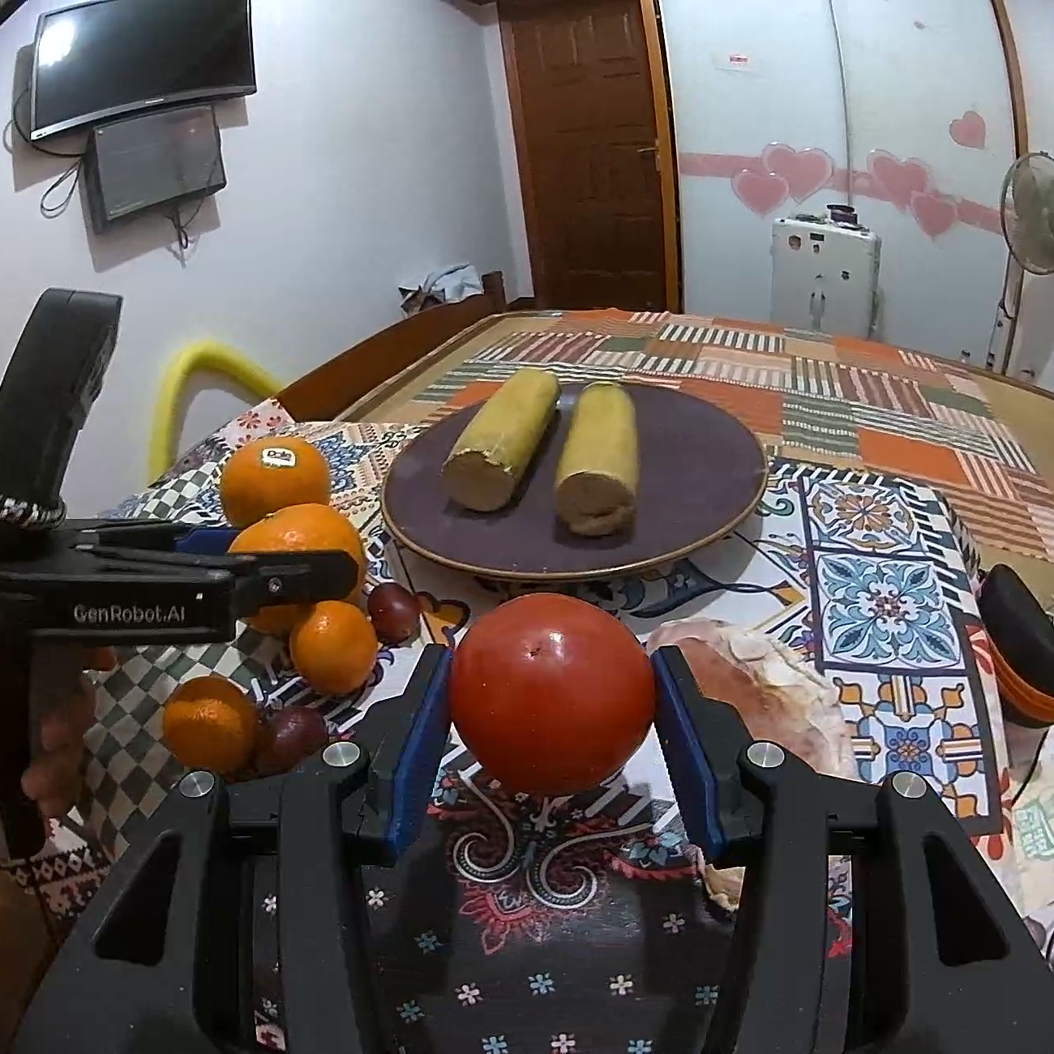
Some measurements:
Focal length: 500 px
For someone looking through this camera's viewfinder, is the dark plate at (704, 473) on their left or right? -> right
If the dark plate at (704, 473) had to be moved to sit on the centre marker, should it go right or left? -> left
